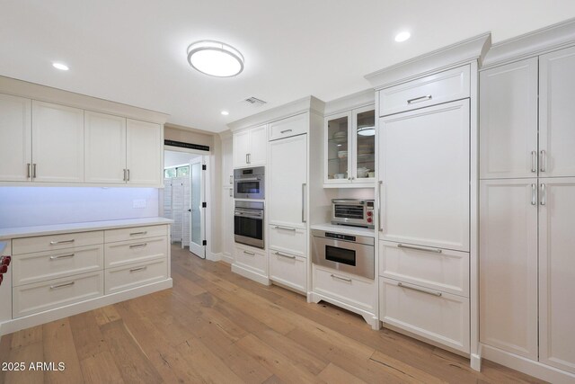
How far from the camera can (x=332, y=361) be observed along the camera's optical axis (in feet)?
6.11

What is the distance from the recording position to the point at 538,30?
5.19 feet

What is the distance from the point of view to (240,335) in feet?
7.20

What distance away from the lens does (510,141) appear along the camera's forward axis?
1.74 metres

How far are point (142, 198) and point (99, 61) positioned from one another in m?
2.10

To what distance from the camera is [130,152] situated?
317 centimetres

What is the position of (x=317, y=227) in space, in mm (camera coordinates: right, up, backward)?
(371, -442, -2797)

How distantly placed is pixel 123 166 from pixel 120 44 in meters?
1.82

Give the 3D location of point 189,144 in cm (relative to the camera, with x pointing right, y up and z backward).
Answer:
(-182, 88, -420)

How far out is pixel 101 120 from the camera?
9.64 ft

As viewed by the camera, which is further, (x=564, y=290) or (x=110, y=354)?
(x=110, y=354)

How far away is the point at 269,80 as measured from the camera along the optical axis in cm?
238

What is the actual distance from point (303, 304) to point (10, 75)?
3.92 m

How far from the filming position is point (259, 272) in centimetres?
348

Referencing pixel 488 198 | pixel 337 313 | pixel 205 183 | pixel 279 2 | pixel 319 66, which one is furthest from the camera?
pixel 205 183

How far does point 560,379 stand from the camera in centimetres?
160

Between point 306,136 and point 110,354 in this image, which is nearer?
point 110,354

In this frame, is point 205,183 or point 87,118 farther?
point 205,183

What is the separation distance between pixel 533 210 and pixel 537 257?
13.4 inches

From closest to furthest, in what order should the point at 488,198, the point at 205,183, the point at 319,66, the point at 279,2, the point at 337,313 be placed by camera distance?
the point at 279,2, the point at 488,198, the point at 319,66, the point at 337,313, the point at 205,183

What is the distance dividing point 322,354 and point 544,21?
2.95 m

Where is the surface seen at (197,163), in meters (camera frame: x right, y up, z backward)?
(-1.90, 0.61, -4.79)

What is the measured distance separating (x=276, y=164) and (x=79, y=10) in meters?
2.26
